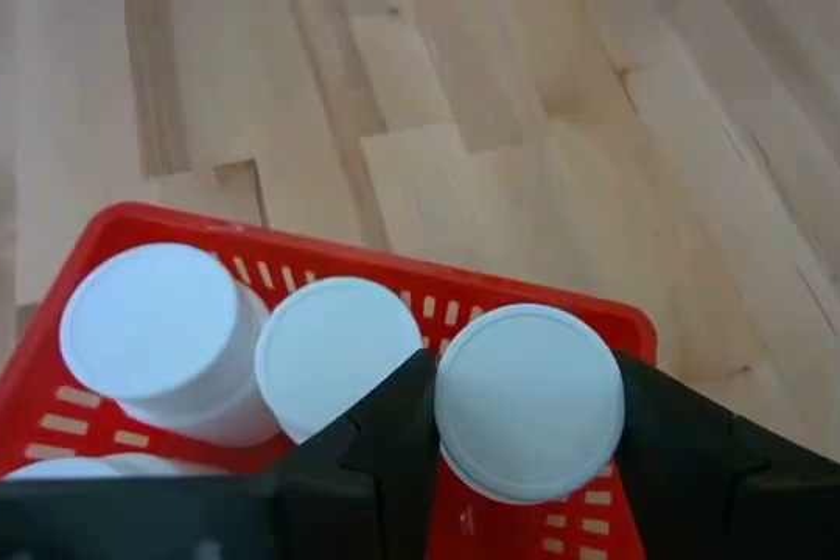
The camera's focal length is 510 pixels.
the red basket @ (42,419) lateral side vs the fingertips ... left
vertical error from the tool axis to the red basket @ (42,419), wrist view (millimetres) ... down: 14
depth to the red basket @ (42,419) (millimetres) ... 117
